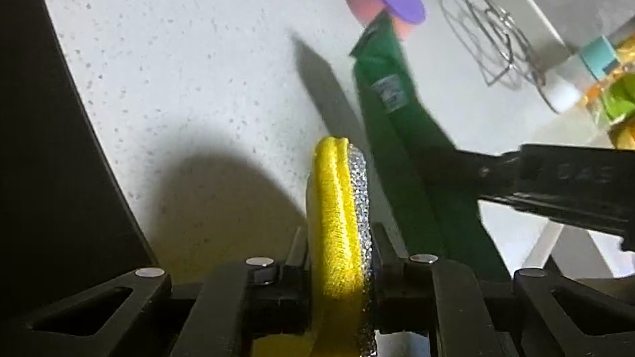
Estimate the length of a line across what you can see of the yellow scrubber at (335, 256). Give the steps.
Physical span ~ 1.4 cm
Edge pixels: (308, 255), (371, 258)
Apparent span = sqrt((371 - 308)**2 + (258 - 255)**2) = 63 px
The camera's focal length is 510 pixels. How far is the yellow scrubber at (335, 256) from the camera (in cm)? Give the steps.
Depth = focal length * physical span / apparent span = 510 * 1.4 / 63 = 11.3 cm
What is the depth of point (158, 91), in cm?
21.9
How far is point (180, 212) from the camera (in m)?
0.19
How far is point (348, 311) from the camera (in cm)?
9.8
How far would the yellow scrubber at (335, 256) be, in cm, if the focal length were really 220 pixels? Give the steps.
Depth = focal length * physical span / apparent span = 220 * 1.4 / 63 = 4.9 cm
